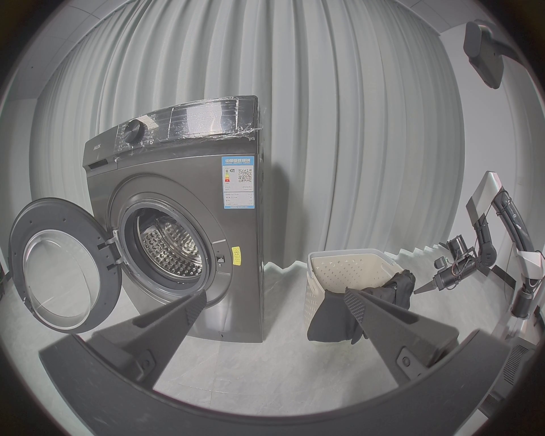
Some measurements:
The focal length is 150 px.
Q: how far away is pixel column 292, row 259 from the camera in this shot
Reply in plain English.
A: Pixel column 292, row 259 sits about 1.071 m away.
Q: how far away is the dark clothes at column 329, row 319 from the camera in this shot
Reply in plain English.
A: The dark clothes at column 329, row 319 sits about 0.392 m away.
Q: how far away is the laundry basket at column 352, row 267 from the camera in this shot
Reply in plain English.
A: The laundry basket at column 352, row 267 sits about 0.658 m away.
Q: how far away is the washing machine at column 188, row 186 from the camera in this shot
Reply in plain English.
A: The washing machine at column 188, row 186 sits about 0.302 m away.
